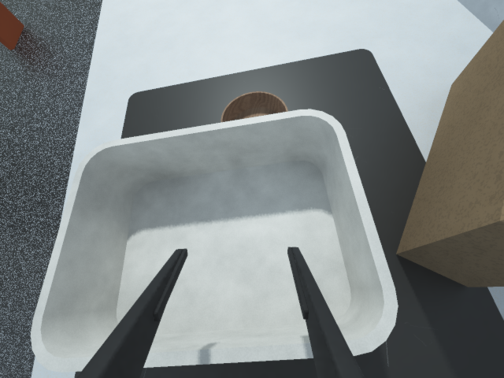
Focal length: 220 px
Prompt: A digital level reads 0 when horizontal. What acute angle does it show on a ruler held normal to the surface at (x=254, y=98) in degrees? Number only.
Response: 9

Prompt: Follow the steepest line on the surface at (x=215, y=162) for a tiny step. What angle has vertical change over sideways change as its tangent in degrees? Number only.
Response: 90

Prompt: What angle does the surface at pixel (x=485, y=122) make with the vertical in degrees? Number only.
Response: 0

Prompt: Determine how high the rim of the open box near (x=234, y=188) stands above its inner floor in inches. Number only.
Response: 3

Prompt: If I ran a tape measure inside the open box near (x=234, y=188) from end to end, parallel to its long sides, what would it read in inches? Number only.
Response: 9

